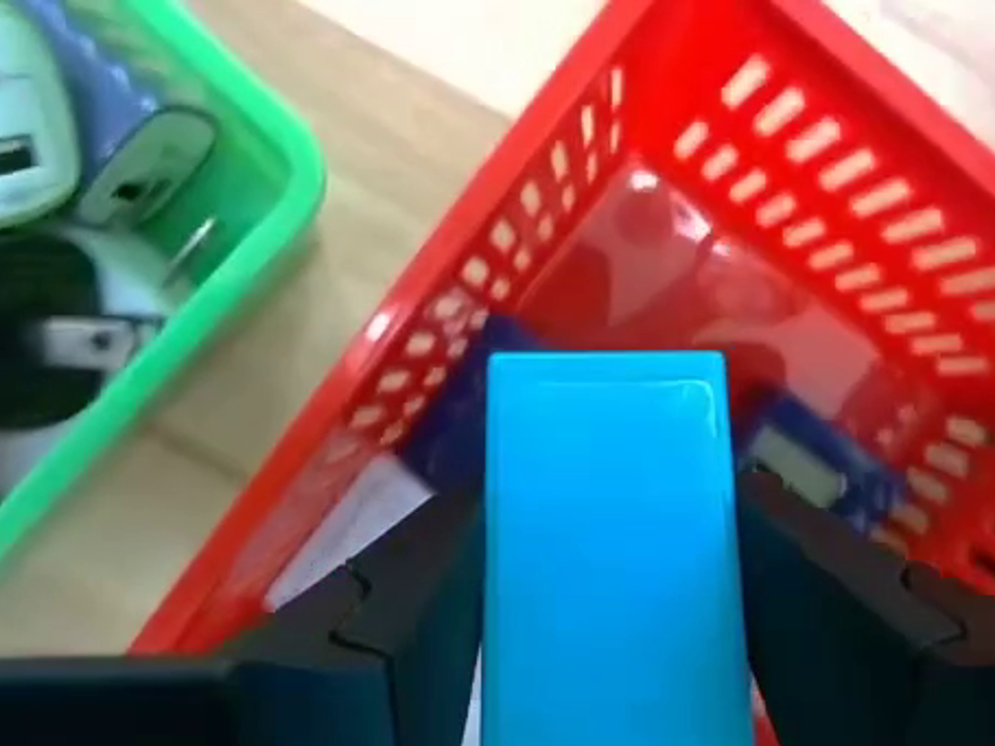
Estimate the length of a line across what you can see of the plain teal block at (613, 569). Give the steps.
Physical span ~ 3.2 cm
Edge pixels: (486, 569), (738, 569)
Span in pixels = 738 - 486 = 252 px
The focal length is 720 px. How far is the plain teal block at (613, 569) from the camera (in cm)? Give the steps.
Distance from the camera = focal length * physical span / span in pixels = 720 * 3.2 / 252 = 9.1 cm
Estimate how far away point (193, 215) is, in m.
0.147
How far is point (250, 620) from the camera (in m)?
0.133
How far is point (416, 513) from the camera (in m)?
0.090
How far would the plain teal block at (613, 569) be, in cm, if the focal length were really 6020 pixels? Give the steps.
Distance from the camera = focal length * physical span / span in pixels = 6020 * 3.2 / 252 = 76.4 cm
